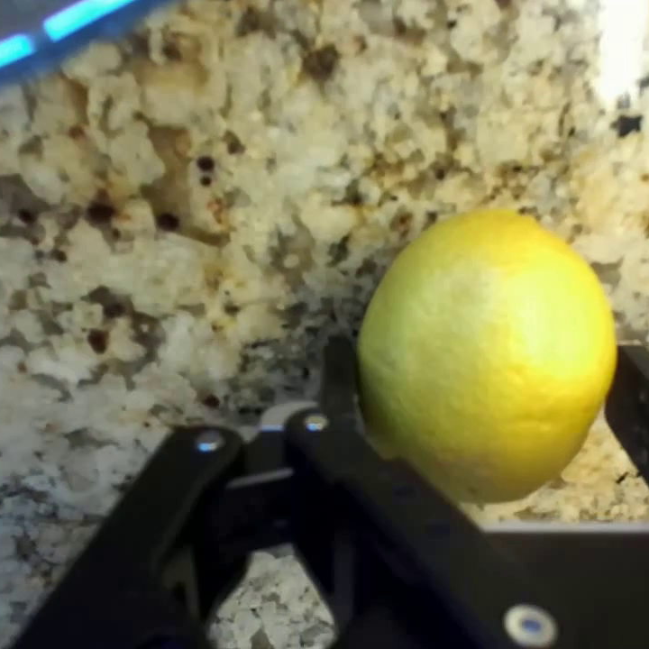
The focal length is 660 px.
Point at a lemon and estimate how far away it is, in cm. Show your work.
Location: (489, 325)
Endpoints: (380, 285), (591, 423)
Size in pixels = sqrt((591 - 380)^2 + (423 - 285)^2) = 252 px
True size: about 5.4 cm
Depth = focal length * true size / size in pixels = 660 * 5.4 / 252 = 14.1 cm
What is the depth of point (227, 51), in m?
0.15
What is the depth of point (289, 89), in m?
0.15
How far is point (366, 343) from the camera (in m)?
0.15
